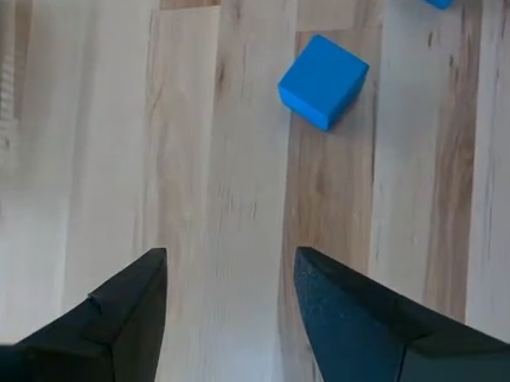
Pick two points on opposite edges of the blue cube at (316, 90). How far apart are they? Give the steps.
Real size ≈ 3.6 cm
Edges: (300, 116), (344, 49)
Apparent size = √((344 - 300)² + (116 - 49)²) = 80 px
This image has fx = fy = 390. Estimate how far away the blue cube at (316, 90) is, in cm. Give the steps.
Distance from the camera = focal length × real size / apparent size = 390 × 3.6 / 80 = 17.6 cm
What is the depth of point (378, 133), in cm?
19.6
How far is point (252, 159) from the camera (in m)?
0.214
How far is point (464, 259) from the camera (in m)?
0.182
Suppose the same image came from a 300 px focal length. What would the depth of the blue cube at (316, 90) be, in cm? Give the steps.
Distance from the camera = focal length × real size / apparent size = 300 × 3.6 / 80 = 13.5 cm
